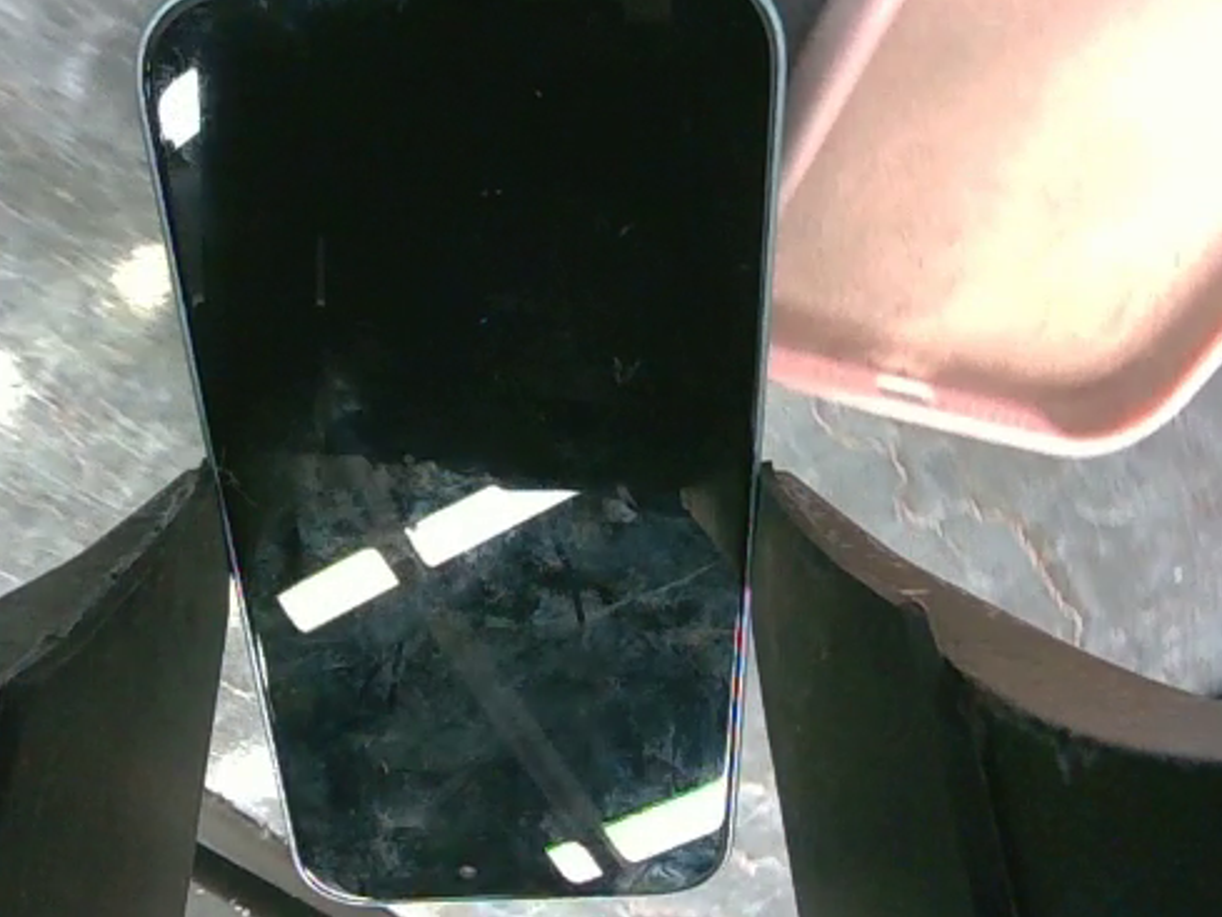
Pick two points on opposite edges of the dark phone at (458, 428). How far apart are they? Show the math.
Physical size ≈ 7.0 cm
Edges: (207, 433), (759, 423)
Apparent size = √((759 − 207)² + (433 − 423)²) = 552 px
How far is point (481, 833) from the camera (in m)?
0.170
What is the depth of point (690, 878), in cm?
17.6
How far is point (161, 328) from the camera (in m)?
0.148
